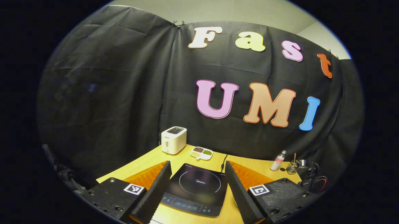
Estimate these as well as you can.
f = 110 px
camera to the cooktop at (196, 190) distance pls -> 36.2 centimeters.
Give an estimate of the distance between the point at (264, 118) and the cooktop at (196, 190). -> About 63.8 centimeters apart.
What depth would a depth sensor at the camera report for the point at (280, 88)? -> That's 59.1 centimeters.
Does the gap between the lens and the point at (196, 86) exceed 40 centimeters? Write 1 for yes and 0 for no. -> 1
what's the real distance the point at (249, 78) to the point at (114, 137) -> ~102.6 centimeters
What's the depth of the point at (114, 137) in this frame? -> It's about 59.4 centimeters away.
For the log: distance between the point at (278, 128) and the point at (240, 108)? -> roughly 33.5 centimeters
